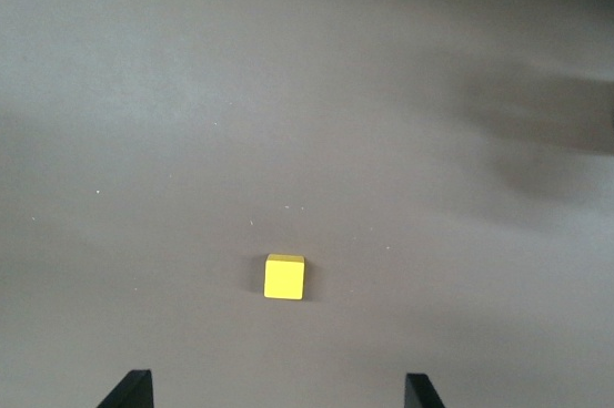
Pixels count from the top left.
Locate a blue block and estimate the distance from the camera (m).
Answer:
Blue block not found
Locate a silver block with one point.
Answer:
No silver block in this image
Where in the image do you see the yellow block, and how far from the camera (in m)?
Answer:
(284, 276), 0.561m
